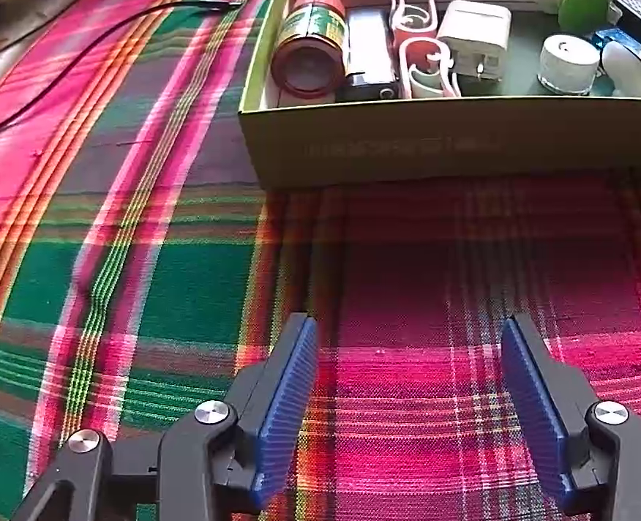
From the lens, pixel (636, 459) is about 56 millimeters away.
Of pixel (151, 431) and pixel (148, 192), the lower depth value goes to pixel (151, 431).
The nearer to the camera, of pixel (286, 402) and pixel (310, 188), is pixel (286, 402).
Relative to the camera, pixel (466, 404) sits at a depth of 114 millimeters.
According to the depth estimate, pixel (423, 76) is 167 millimeters from the camera.
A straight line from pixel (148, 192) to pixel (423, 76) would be 122 millimeters long.
